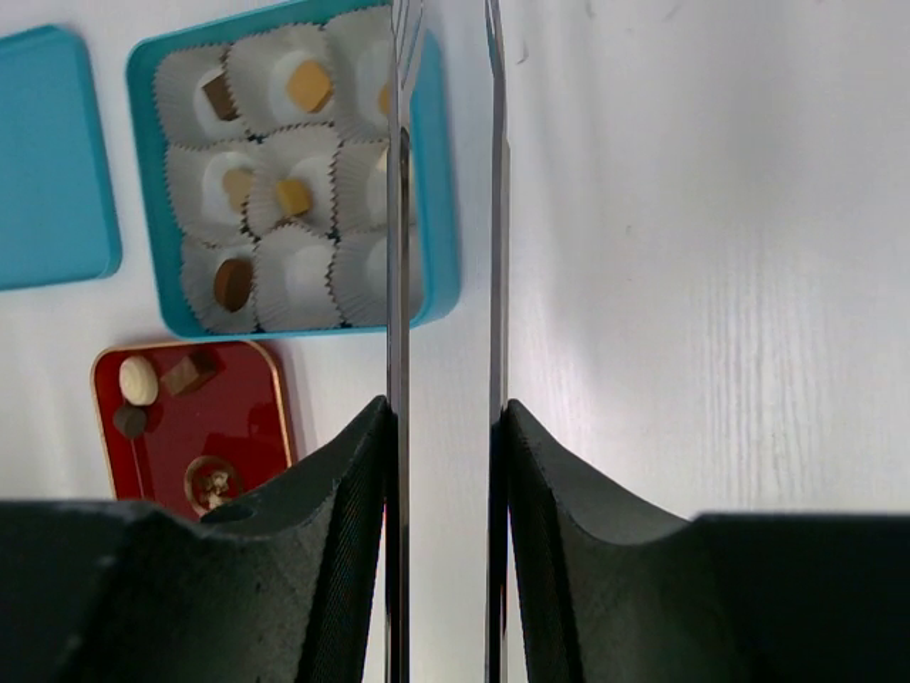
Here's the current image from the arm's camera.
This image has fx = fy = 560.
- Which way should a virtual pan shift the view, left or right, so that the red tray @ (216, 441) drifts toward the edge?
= right
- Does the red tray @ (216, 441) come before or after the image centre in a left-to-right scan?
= before
